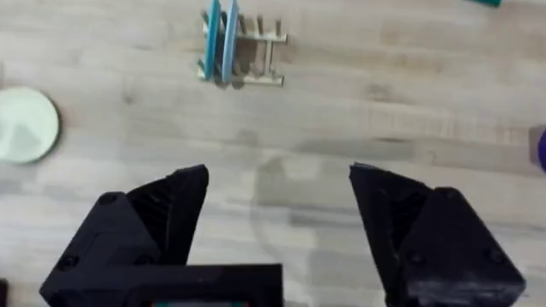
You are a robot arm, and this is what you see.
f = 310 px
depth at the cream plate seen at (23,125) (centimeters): 48.4
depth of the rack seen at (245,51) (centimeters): 48.5
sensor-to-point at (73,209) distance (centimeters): 48.2
